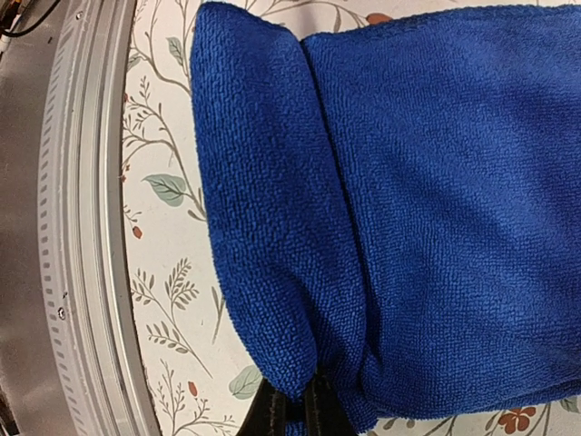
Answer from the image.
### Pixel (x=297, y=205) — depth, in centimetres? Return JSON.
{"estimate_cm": 8.2}

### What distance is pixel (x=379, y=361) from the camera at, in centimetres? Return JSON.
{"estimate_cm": 8.7}

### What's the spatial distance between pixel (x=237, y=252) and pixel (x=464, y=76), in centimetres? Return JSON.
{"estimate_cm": 8.7}

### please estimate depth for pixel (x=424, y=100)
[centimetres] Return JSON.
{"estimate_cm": 8.8}

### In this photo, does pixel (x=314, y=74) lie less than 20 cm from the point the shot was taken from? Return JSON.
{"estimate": true}

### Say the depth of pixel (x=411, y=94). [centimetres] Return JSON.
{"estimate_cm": 9.0}

